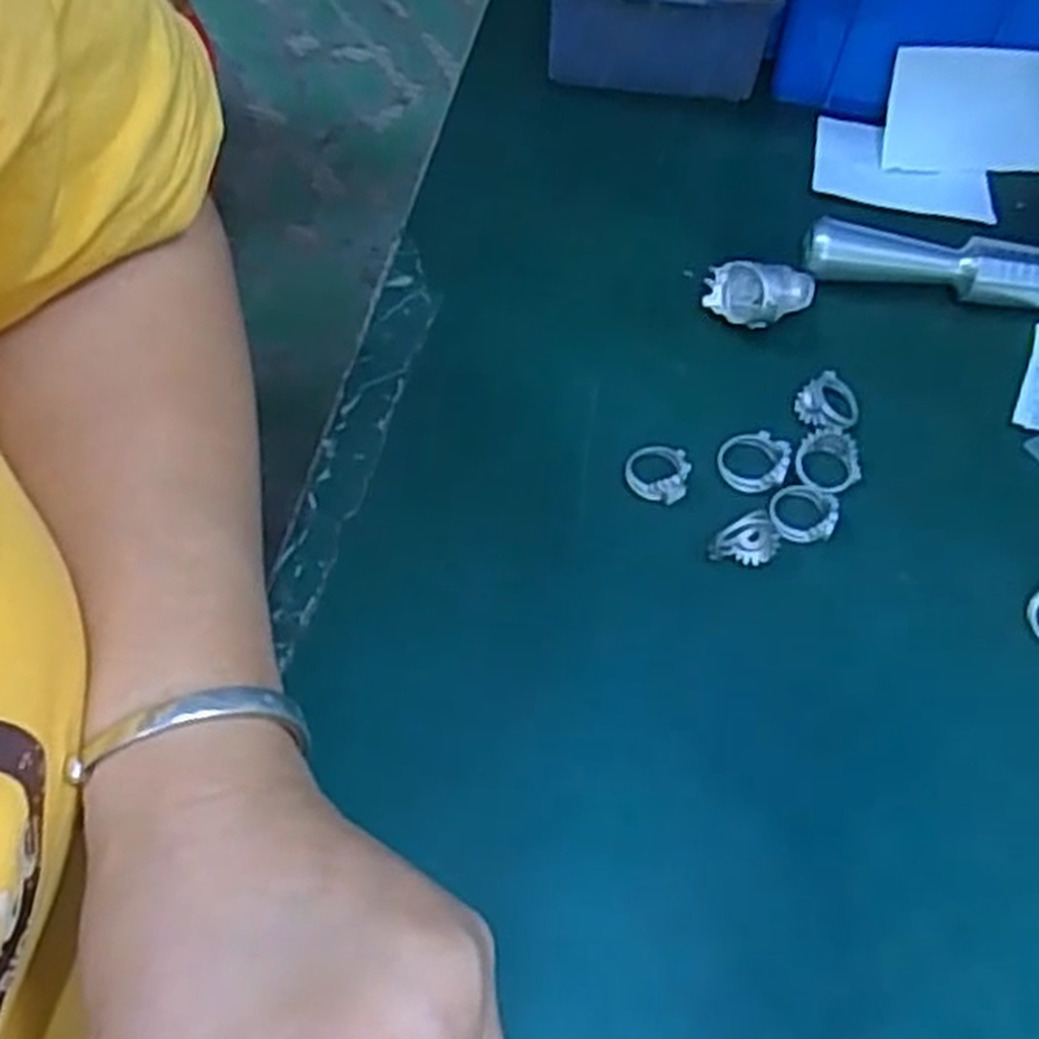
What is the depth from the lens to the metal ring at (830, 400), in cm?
36.4
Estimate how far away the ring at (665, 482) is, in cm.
35.0
